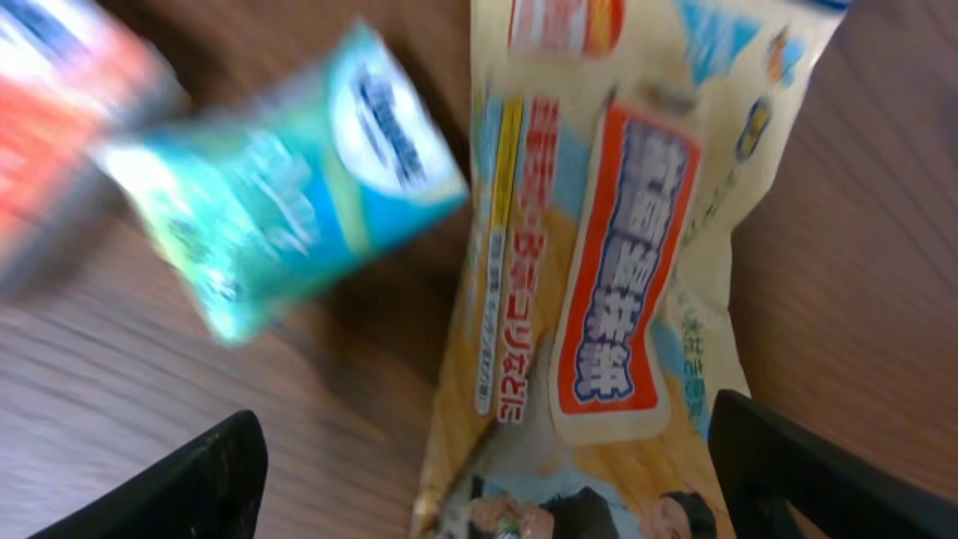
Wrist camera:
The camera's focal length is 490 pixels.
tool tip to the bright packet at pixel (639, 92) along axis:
2.7in
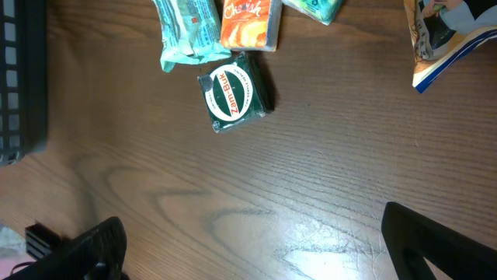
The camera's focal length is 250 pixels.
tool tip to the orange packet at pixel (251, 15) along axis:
7.0in
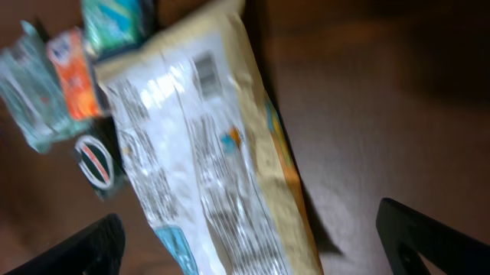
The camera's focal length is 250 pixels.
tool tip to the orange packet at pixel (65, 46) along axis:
5.9in
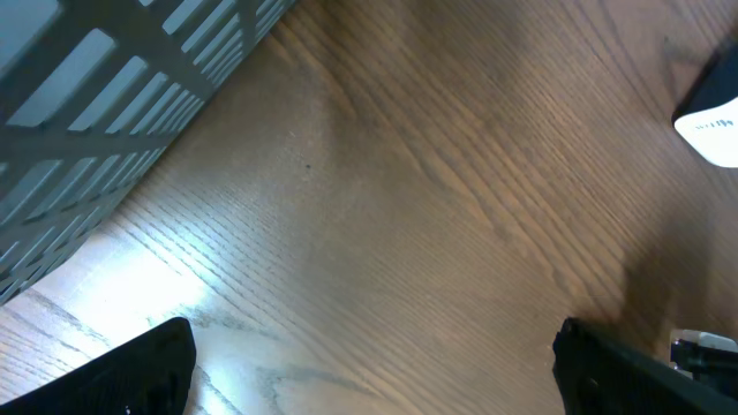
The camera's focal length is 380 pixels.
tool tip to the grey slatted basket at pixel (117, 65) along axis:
1.9in
